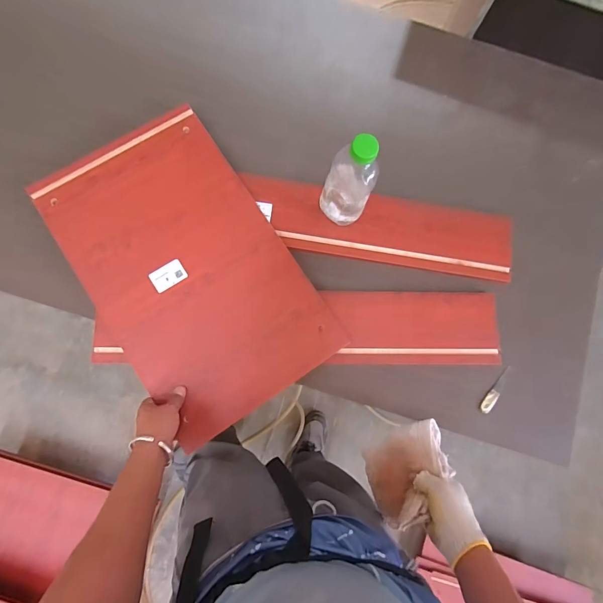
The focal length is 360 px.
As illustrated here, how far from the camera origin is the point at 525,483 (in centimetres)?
126.3

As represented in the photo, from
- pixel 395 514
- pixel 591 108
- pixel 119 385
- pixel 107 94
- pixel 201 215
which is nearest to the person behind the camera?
pixel 395 514

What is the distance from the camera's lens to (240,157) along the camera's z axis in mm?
700

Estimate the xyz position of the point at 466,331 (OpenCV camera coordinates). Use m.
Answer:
(0.319, 0.059, 0.693)

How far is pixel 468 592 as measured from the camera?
44.7cm

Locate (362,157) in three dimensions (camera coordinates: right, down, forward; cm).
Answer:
(8.6, -20.5, 51.1)

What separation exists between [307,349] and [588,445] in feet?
4.193

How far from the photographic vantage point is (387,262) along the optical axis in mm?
710

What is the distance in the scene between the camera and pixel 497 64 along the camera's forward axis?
785mm

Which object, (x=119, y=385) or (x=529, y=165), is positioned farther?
(x=119, y=385)

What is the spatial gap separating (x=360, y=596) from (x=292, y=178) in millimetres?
653

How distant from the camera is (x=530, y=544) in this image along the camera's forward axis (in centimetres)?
123.2

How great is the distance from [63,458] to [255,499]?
931 millimetres

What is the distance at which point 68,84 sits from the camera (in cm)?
133.7

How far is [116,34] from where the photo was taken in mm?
1336

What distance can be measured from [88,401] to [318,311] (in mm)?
997

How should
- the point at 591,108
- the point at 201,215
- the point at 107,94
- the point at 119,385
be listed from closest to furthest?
the point at 201,215 → the point at 591,108 → the point at 119,385 → the point at 107,94

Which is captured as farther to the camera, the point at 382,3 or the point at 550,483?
the point at 382,3

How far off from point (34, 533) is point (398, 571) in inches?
43.68

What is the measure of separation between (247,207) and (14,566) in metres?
1.225

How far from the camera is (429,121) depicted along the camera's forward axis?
30.87 inches

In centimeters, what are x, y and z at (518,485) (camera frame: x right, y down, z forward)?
(76.3, 64.8, 126.1)

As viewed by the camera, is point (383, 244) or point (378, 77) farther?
point (378, 77)
